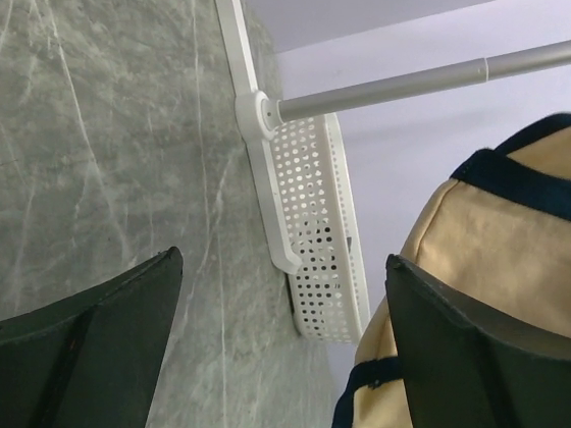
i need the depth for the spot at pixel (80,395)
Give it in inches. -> Its depth is about 3.3 inches.
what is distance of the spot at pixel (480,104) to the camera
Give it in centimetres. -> Close to 68.1 centimetres.
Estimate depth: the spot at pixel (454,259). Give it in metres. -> It's 0.169 metres away.
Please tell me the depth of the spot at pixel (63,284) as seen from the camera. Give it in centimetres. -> I'd estimate 17.2 centimetres.
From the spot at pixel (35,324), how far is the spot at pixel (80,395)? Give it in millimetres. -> I get 18 millimetres.
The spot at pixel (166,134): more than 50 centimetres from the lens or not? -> no
